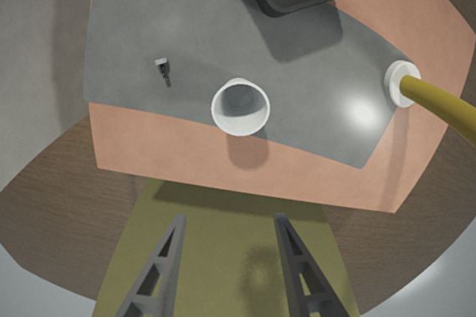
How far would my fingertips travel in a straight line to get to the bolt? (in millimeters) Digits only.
277
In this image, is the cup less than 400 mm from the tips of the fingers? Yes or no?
Yes
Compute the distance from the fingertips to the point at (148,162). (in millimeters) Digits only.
340
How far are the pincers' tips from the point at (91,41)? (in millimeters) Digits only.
371
